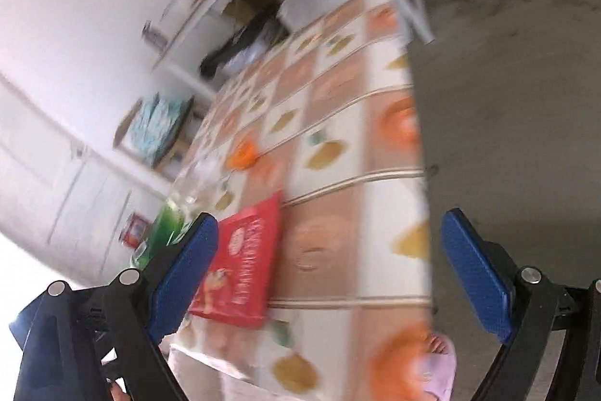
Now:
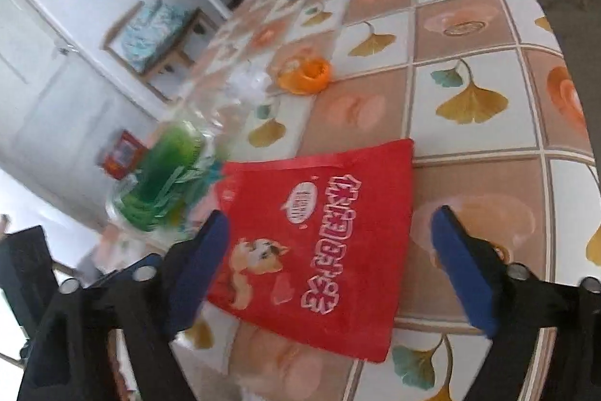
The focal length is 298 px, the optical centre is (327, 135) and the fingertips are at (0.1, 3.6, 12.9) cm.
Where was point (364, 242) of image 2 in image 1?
[259, 259]
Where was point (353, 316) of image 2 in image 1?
[252, 303]
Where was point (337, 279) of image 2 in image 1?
[248, 283]
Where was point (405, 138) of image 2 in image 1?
[281, 189]
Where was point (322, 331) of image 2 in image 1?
[240, 315]
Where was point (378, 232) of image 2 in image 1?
[264, 252]
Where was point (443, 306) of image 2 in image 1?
[299, 292]
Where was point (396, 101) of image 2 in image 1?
[288, 163]
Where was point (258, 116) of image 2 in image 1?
[220, 189]
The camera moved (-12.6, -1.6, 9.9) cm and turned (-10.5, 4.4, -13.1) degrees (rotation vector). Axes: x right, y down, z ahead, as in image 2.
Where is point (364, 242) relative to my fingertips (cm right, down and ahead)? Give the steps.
Same point in image 1: (259, 259)
Lens distortion: too large to triangulate
Estimated depth ≈ 16.9 cm
Right of the camera ≈ 2.2 cm
Down from the camera ≈ 6.4 cm
From the fingertips = (right, down, depth) - fingertips = (2.2, 6.4, 16.9) - (0.1, 3.6, 12.9) = (2.1, 2.8, 4.0) cm
Would closing now pinch that exact spot? no
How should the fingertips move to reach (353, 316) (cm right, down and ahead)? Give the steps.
Same point in image 1: (252, 303)
Lens distortion: too large to triangulate
Estimated depth ≈ 14.1 cm
Right of the camera ≈ 1.4 cm
Down from the camera ≈ 9.9 cm
From the fingertips = (right, down, depth) - fingertips = (1.4, 9.9, 14.1) - (0.1, 3.6, 12.9) = (1.3, 6.3, 1.2) cm
Would closing now pinch that exact spot? no
